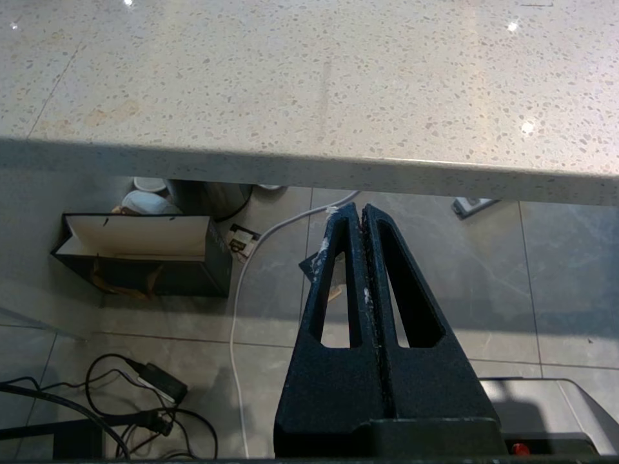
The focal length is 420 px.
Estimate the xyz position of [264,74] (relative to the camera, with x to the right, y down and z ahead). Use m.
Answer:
(-0.031, -0.111, 0.300)

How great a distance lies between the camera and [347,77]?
29.5 cm

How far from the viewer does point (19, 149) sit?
0.303 metres

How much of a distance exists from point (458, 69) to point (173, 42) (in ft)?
0.682

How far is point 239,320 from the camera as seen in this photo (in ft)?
3.405

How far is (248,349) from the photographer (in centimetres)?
101.2

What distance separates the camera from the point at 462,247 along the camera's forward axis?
1.125 metres

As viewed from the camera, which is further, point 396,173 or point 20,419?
point 20,419

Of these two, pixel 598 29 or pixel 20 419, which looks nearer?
pixel 598 29

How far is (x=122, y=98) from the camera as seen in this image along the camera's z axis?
301mm

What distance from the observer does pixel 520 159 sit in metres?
0.266

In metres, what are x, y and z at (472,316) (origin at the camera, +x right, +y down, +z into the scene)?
(0.414, 0.212, 1.049)

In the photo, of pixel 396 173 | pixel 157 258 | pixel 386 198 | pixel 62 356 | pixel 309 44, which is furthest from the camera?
pixel 386 198

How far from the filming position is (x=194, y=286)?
957mm

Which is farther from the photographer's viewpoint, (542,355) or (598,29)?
(542,355)

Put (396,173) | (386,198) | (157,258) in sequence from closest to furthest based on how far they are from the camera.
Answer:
(396,173) < (157,258) < (386,198)

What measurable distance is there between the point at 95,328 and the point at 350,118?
3.141 feet

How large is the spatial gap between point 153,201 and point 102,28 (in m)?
0.686

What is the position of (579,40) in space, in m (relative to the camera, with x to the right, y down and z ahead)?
(0.197, -0.139, 0.301)

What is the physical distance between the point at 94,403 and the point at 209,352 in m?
0.270

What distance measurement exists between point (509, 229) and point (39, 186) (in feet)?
3.649

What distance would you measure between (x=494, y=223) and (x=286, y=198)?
580 millimetres

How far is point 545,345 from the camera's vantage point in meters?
1.020
